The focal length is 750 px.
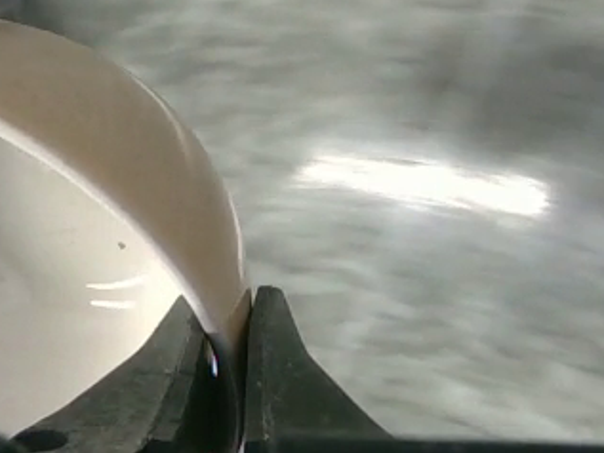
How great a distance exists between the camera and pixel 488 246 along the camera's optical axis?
0.855ft

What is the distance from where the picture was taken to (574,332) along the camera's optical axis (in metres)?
0.254

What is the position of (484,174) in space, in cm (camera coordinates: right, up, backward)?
(6.1, 1.8, -25.3)

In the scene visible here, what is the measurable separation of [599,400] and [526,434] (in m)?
0.031

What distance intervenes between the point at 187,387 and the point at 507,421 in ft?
0.698

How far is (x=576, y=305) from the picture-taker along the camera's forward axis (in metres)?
0.251

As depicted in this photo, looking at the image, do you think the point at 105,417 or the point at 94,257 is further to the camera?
the point at 94,257

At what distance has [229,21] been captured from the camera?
0.286 m

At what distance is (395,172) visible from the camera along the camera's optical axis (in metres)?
0.270

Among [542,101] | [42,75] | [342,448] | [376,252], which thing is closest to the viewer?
[342,448]

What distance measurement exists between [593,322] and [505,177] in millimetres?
55

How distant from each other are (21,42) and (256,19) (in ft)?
0.555

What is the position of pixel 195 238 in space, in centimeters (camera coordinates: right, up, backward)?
(-1.7, -0.2, -11.6)

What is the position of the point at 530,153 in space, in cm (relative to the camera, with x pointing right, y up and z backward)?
(7.3, 2.4, -24.3)

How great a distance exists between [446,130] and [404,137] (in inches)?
0.62

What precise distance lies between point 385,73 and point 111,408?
197 millimetres

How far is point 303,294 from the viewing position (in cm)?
31.0

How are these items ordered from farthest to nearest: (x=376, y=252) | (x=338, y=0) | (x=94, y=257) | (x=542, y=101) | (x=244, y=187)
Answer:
1. (x=244, y=187)
2. (x=376, y=252)
3. (x=338, y=0)
4. (x=542, y=101)
5. (x=94, y=257)

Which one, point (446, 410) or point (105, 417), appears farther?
point (446, 410)

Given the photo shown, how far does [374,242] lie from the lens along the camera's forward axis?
0.284 meters

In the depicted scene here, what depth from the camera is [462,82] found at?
24.7 centimetres

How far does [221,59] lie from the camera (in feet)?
0.964

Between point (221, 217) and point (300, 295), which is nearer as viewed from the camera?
point (221, 217)
